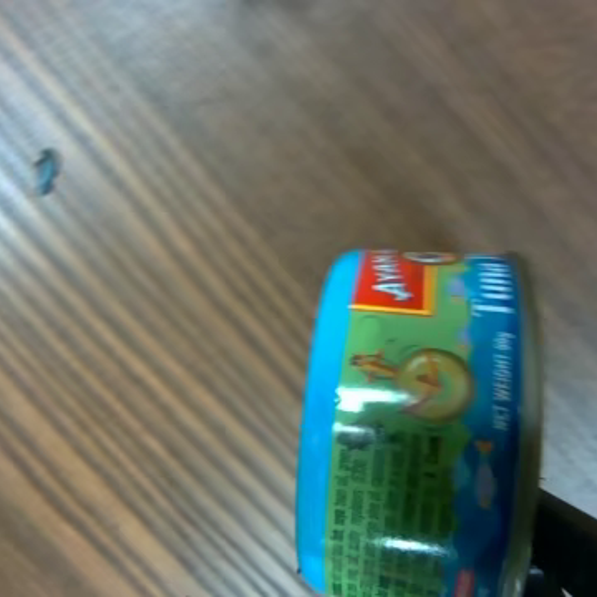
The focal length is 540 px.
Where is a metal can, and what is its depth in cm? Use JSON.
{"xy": [422, 408], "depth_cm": 7.4}
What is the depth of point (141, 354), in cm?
16.4
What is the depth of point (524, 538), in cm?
7.4
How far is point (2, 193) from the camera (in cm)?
15.8
